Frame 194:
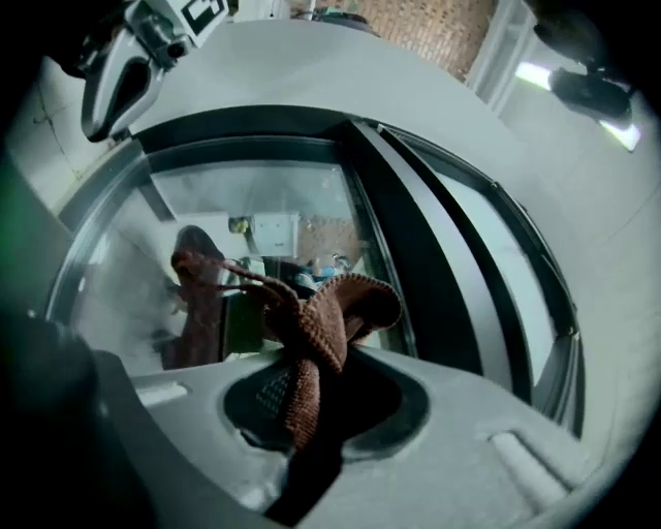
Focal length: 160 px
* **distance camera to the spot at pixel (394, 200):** 0.22 m
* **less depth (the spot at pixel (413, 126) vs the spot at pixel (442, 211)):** The spot at pixel (442, 211)
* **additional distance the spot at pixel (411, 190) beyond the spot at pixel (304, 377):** 0.11 m
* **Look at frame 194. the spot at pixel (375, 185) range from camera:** 0.27 m
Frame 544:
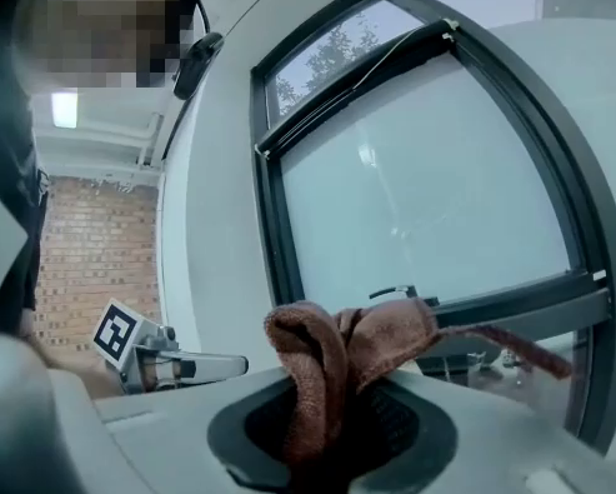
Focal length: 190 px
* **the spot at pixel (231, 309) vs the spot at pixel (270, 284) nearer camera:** The spot at pixel (231, 309)
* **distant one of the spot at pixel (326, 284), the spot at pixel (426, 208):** The spot at pixel (326, 284)
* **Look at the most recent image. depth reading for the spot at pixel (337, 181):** 0.60 m
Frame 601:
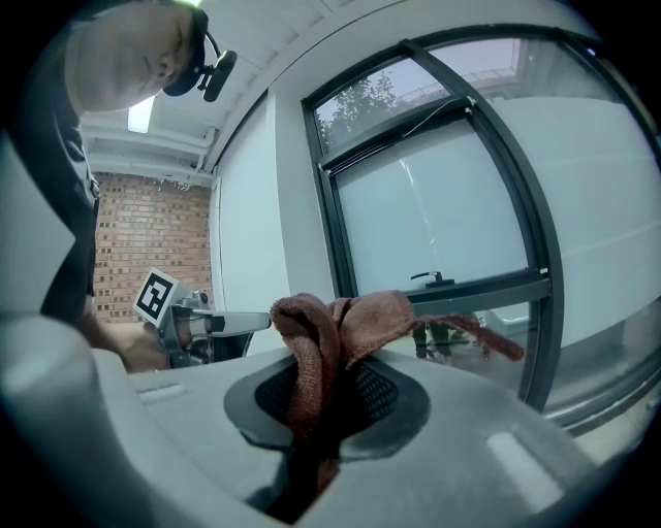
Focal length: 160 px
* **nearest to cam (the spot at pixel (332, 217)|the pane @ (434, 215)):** The pane @ (434, 215)
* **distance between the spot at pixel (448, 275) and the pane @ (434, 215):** 0.26 m
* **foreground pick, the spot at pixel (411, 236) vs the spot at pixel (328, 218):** The spot at pixel (411, 236)
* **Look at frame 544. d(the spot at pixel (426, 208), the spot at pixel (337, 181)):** 0.30 m
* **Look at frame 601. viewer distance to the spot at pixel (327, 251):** 0.77 m
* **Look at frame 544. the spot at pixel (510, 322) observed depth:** 0.22 m
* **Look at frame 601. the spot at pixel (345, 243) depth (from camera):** 0.79 m
